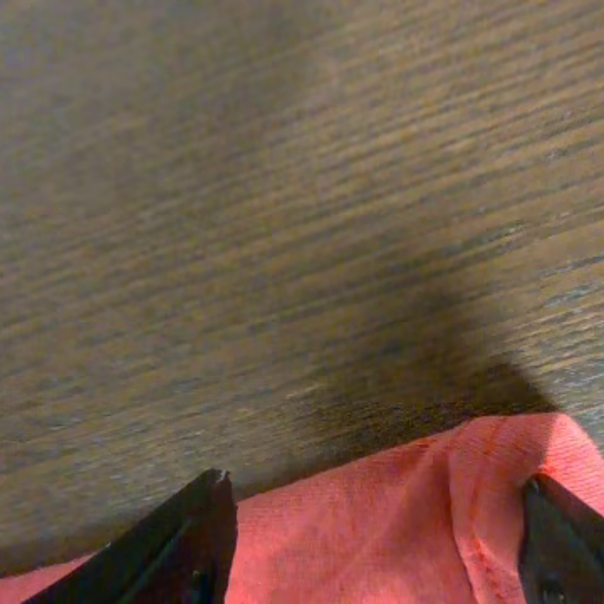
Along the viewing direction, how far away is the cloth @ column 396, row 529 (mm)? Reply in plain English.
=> Roughly 105 mm from the viewpoint.
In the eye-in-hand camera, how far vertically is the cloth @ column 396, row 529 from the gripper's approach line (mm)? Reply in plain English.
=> Should be 13 mm down.
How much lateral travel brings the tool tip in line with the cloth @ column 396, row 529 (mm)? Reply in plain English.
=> Maybe 4 mm right.
